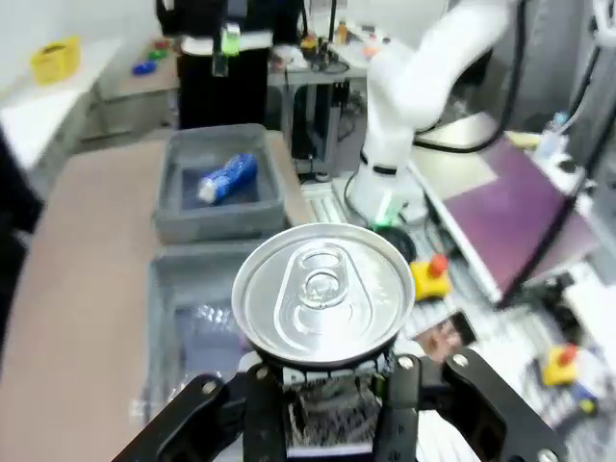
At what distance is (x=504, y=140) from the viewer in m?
1.006

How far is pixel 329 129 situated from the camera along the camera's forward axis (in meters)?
1.961

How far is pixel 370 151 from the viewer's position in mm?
776

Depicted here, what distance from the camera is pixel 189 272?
493 millimetres

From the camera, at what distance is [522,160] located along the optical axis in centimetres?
94.1

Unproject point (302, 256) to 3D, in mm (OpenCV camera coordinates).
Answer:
(-2, 6, 103)

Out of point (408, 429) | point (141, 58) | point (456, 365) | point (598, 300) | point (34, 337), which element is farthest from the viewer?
point (141, 58)

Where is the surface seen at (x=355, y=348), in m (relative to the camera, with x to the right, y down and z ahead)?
(0.012, 0.029, 0.087)

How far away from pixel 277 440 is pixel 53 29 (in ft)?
11.906

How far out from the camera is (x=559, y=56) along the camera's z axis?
2203 mm

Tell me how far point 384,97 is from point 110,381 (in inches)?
28.20

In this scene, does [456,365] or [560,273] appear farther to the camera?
[560,273]

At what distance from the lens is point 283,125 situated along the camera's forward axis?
181.7cm

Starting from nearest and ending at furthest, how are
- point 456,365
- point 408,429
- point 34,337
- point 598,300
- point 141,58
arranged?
point 408,429, point 456,365, point 34,337, point 598,300, point 141,58

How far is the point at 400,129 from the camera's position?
719 mm

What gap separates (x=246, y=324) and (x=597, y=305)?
866 millimetres

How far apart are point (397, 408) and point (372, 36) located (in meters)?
2.471

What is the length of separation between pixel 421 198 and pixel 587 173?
52.4 cm

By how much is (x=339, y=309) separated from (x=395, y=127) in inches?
27.58

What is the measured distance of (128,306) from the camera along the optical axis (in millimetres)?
506

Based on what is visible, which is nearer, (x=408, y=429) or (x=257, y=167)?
(x=408, y=429)

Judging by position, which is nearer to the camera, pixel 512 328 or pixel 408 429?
pixel 408 429

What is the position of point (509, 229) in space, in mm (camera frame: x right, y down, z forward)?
(506, -18, 784)
